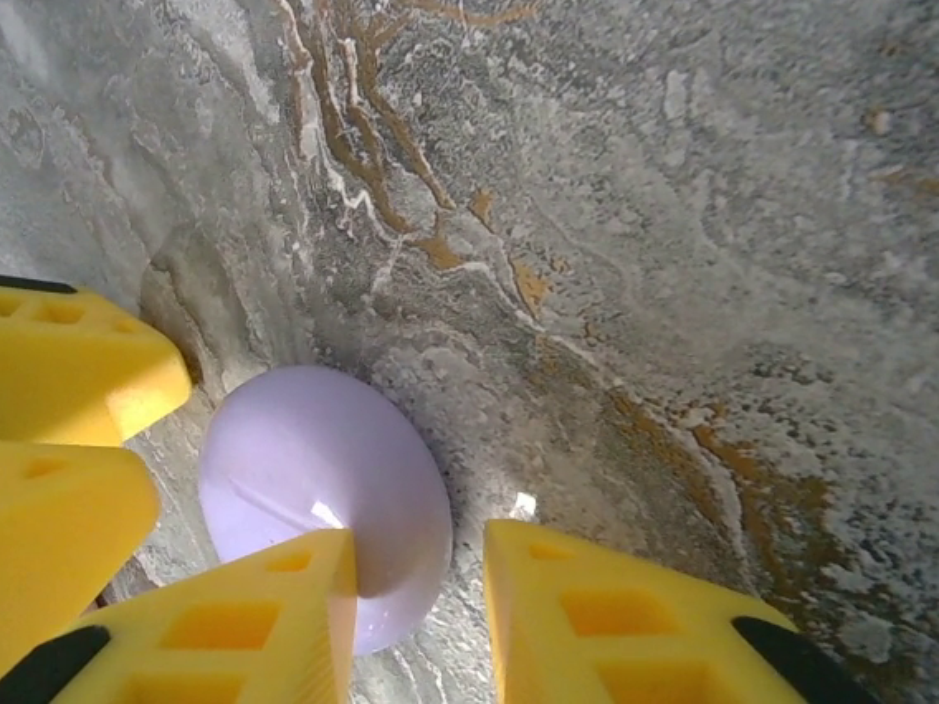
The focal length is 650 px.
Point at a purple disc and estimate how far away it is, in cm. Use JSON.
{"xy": [308, 451], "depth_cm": 10.0}
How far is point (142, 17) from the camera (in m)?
0.129
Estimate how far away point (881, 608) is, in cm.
6.8
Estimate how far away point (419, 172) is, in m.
0.094
